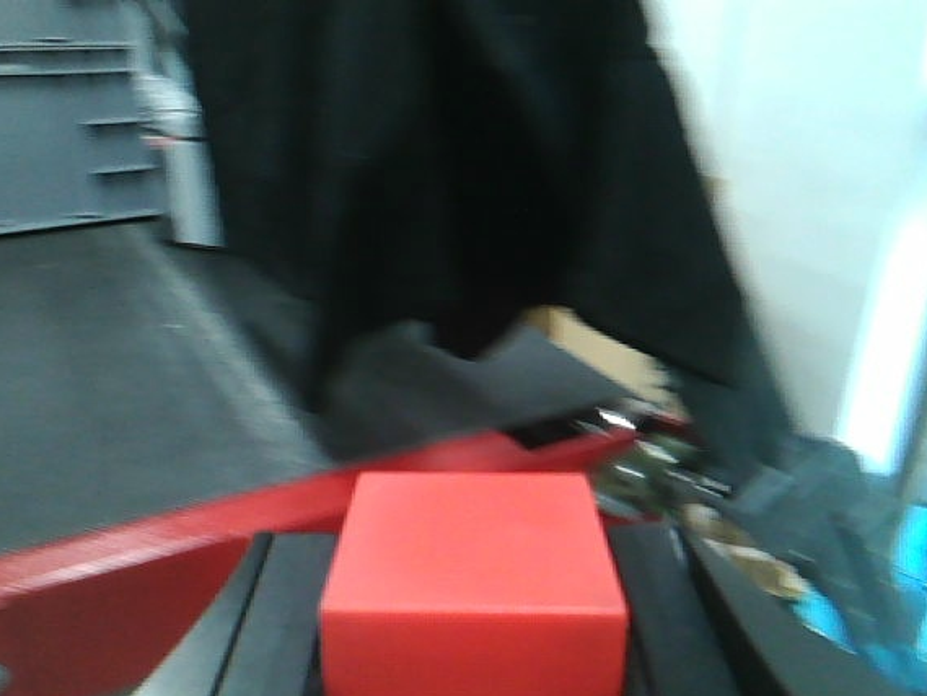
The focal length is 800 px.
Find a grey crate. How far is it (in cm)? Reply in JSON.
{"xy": [44, 150], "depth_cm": 107.8}
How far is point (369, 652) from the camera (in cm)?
8.5
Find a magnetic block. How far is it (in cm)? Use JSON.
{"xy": [474, 620], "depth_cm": 8.2}
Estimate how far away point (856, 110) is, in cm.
129.7
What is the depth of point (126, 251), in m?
1.060
